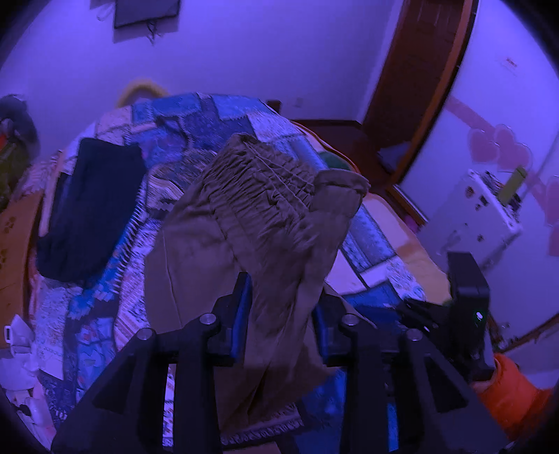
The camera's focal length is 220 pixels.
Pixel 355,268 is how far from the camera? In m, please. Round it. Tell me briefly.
The scene depth at pixel 355,268 is 0.3 metres.
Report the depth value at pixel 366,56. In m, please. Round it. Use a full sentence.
From the viewpoint of this photo, pixel 366,56 is 1.5 metres away.
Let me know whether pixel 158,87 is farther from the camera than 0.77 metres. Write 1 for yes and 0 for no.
1
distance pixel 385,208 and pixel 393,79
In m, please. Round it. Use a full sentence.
The actual distance between pixel 385,208 and pixel 393,79 is close to 2.0 metres.
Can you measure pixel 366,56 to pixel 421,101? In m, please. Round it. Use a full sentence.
A straight line from pixel 366,56 to pixel 421,101 would be 0.7 metres long.
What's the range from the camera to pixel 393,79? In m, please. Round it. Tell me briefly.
Measured from the camera, pixel 393,79 is 1.5 metres away.
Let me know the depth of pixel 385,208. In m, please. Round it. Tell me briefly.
Judging by eye, pixel 385,208 is 0.4 metres from the camera.
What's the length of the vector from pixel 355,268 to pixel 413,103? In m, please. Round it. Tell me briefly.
The estimated distance from pixel 413,103 to pixel 355,268 is 2.0 metres.
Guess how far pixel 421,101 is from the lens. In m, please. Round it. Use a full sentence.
In this image, the depth of pixel 421,101 is roughly 1.4 metres.
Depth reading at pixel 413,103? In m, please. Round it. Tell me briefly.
Pixel 413,103 is at a depth of 1.5 metres.
